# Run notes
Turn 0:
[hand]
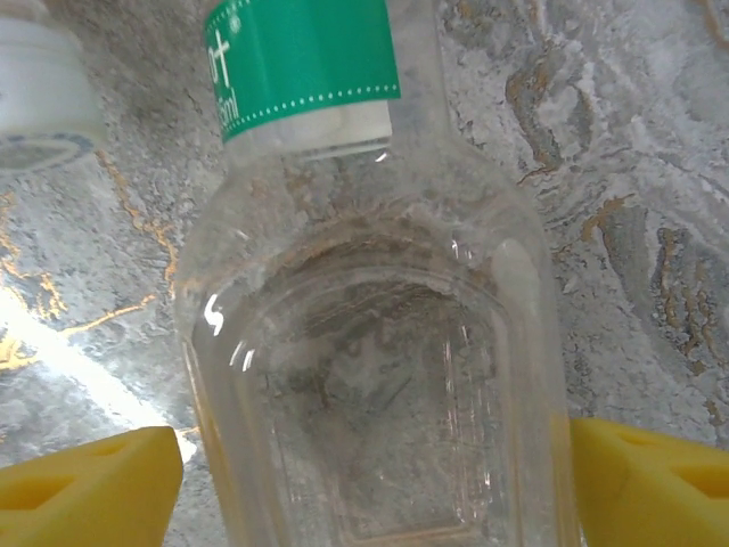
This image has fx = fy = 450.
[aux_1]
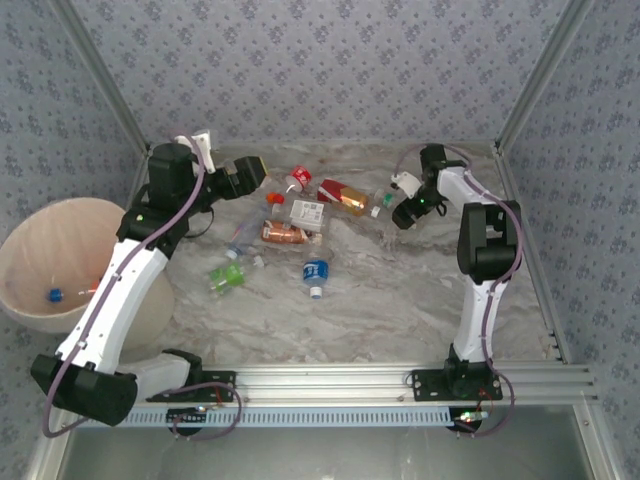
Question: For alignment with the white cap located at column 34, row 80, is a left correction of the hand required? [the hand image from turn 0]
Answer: Yes

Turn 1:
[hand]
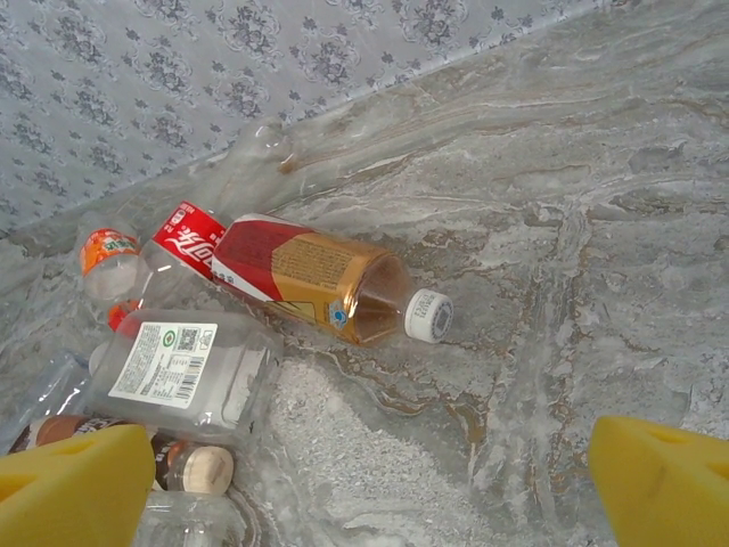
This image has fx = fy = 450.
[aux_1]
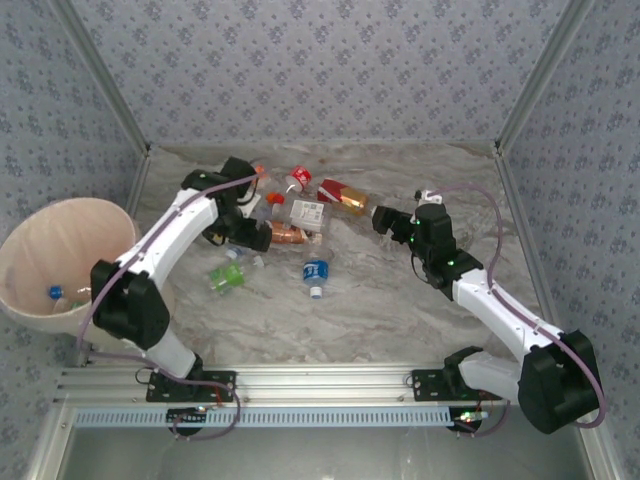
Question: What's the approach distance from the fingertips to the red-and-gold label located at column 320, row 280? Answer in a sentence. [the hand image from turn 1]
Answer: Along where the gripper points, the separation between its tips and the red-and-gold label located at column 320, row 280 is 7.1 in.

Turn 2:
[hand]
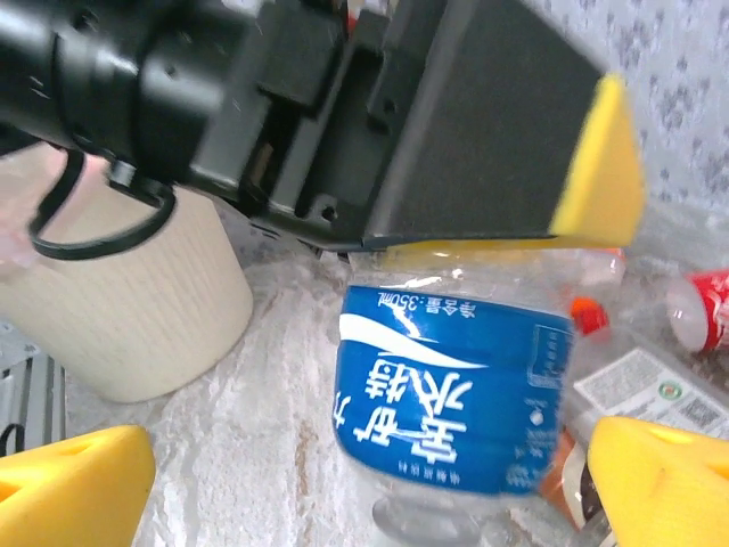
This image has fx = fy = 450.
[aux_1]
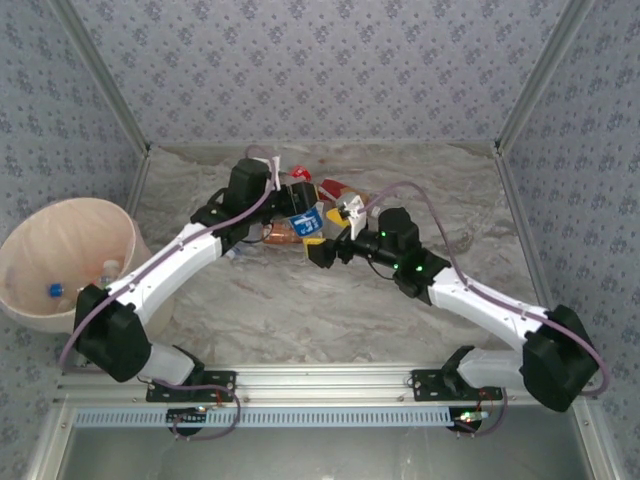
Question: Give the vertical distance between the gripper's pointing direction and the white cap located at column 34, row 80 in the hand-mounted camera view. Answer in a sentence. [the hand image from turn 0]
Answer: In tool coordinates, the vertical delta from the gripper's pointing axis to the white cap located at column 34, row 80 is 2.8 in up.

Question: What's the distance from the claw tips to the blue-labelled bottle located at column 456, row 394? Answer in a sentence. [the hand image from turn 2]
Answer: The blue-labelled bottle located at column 456, row 394 sits 0.9 in from the gripper's fingertips.

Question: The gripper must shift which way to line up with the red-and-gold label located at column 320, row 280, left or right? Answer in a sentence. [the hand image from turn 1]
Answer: Measured against the claw, the red-and-gold label located at column 320, row 280 lies left.

